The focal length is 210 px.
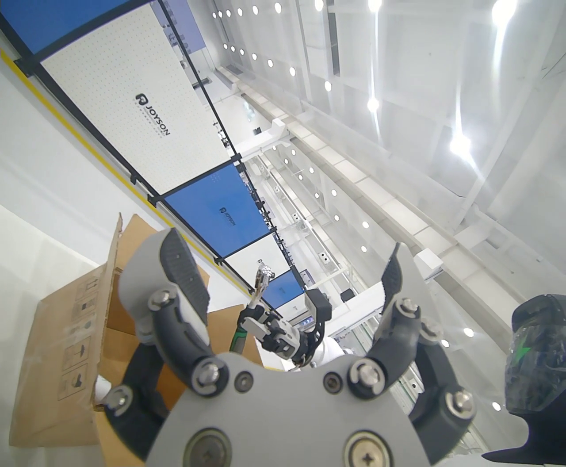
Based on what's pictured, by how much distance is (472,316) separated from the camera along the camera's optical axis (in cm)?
475.1

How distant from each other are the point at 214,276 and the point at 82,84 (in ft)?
8.202

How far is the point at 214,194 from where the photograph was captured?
2.719m

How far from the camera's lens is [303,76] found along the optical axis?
6584 millimetres

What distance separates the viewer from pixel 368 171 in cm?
656.1

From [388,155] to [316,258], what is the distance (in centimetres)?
375.3

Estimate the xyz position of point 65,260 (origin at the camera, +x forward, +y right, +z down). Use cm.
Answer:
(44.5, -50.5, 6.1)

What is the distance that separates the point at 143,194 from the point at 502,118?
5581 millimetres

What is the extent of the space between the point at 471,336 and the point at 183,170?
7.080m

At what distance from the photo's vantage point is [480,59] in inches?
121.96

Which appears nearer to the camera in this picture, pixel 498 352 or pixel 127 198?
pixel 127 198

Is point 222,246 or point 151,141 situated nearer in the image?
point 151,141

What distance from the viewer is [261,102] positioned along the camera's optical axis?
8.248 meters

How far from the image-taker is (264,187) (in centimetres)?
802.8

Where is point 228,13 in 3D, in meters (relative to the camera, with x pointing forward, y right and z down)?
(7.285, -2.276, -8.113)

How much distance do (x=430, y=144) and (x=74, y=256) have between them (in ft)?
19.363

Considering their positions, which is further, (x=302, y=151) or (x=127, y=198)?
(x=302, y=151)

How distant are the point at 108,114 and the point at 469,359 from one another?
329.59 inches

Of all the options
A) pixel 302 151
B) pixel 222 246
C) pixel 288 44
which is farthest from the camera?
pixel 302 151

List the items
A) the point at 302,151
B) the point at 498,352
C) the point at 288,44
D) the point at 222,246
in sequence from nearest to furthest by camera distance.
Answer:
the point at 222,246 → the point at 498,352 → the point at 288,44 → the point at 302,151

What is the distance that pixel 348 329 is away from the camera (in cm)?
638.3

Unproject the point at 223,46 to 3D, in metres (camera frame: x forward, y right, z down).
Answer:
(8.089, -2.673, -7.480)

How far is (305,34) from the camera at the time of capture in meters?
5.570
